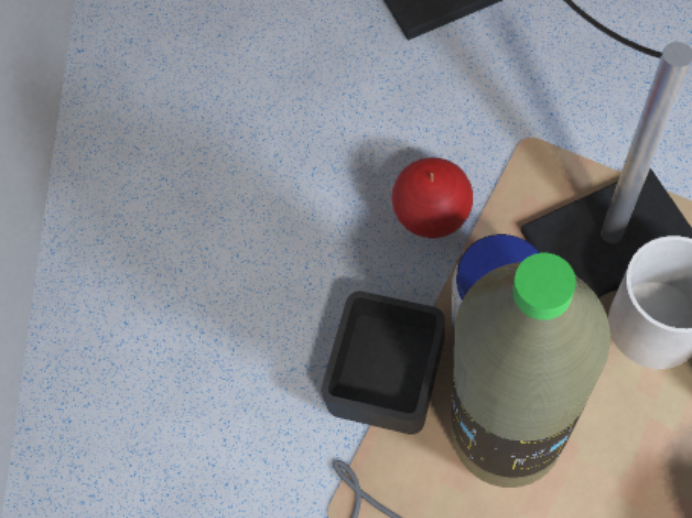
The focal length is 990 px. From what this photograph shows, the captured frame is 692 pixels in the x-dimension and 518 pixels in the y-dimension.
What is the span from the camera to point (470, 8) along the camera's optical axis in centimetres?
91.8

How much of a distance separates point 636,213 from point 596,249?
0.160ft

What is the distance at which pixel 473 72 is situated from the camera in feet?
2.972

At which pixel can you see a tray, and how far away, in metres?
(384, 362), 0.797 metres

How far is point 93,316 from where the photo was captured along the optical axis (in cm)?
84.2

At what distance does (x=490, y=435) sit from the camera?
62.0 centimetres

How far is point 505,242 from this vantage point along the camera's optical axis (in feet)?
2.391

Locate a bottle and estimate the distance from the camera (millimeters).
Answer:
[523,368], 522 millimeters

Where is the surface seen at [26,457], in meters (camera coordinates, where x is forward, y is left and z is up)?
(0.799, 0.251, -0.157)

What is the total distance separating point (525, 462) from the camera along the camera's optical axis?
66.8 cm

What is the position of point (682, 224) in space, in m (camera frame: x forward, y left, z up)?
(0.808, -0.280, 0.029)

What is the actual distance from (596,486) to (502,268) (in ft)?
0.872

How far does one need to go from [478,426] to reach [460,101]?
37.1 centimetres

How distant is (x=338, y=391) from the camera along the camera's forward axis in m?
0.791

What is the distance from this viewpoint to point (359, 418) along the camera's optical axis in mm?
769

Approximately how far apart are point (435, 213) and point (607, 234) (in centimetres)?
14.3
